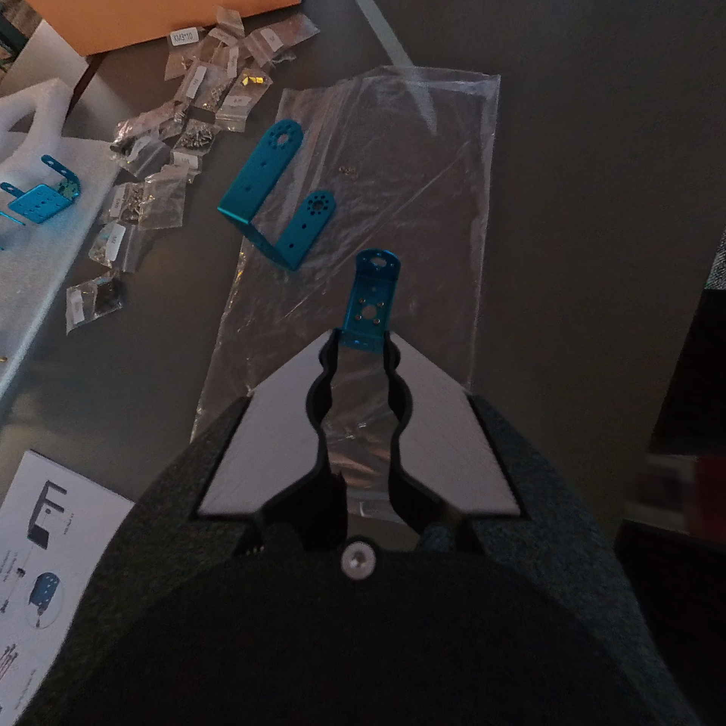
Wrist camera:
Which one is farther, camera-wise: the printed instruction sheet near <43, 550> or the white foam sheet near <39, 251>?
the white foam sheet
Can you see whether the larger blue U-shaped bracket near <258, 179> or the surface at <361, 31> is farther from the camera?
the surface at <361, 31>
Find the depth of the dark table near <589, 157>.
18.4cm
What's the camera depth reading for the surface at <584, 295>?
16.8cm
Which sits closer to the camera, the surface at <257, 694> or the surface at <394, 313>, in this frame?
the surface at <257, 694>
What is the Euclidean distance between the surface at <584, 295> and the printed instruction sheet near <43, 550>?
39.0cm
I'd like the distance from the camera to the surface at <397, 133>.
22.2cm
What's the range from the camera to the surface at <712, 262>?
15.6cm
